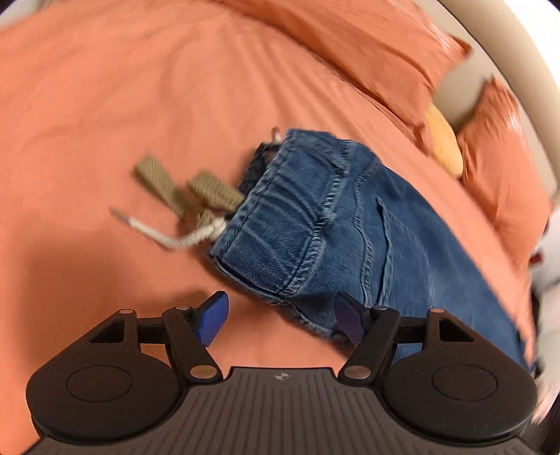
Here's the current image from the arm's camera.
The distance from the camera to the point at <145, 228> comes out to 17.2 centimetres.
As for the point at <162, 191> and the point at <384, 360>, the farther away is the point at <162, 191>.
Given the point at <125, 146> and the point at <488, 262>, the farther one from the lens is the point at <488, 262>.
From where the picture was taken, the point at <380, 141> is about 44.1 centimetres away.
